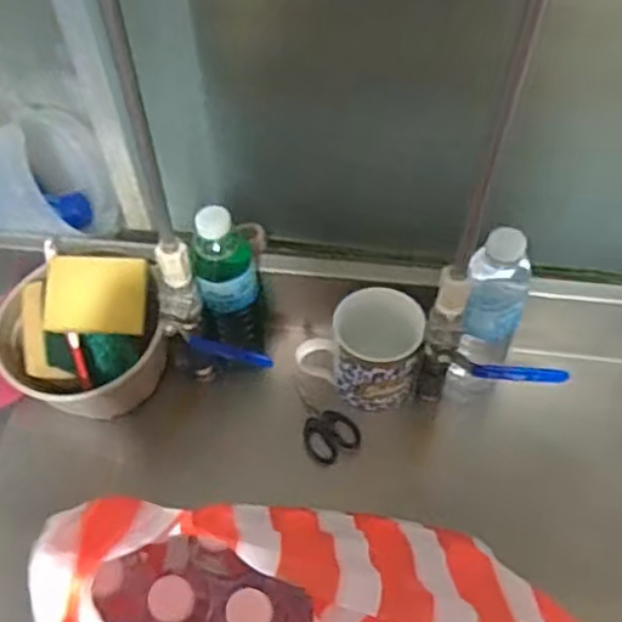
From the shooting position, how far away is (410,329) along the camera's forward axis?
75.0cm

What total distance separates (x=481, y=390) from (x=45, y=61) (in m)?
0.562

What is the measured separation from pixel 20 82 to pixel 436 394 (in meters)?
0.544

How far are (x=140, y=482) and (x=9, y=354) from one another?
213 mm

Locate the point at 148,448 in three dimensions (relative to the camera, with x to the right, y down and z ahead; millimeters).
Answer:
(-186, 158, 822)

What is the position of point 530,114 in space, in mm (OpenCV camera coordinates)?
(218, -193, 792)

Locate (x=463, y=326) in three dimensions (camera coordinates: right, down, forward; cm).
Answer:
(13.6, 1.6, 68.0)

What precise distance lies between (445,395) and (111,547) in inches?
22.18

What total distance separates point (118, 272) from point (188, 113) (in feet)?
0.564

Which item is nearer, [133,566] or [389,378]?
[133,566]

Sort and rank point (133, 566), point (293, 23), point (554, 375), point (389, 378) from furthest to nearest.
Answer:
1. point (293, 23)
2. point (389, 378)
3. point (554, 375)
4. point (133, 566)

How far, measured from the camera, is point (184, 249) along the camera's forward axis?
652 millimetres

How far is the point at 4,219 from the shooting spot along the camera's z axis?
78.4 centimetres

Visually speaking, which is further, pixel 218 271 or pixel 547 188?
pixel 547 188

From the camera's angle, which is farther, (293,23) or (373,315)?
(293,23)

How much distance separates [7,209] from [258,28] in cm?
34.1

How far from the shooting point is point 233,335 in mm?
760

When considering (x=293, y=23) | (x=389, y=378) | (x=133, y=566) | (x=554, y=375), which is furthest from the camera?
(x=293, y=23)

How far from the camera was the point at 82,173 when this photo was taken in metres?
0.866

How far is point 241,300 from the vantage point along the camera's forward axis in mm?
712

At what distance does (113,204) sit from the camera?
848mm

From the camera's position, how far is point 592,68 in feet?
2.604

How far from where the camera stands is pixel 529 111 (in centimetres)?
79.2
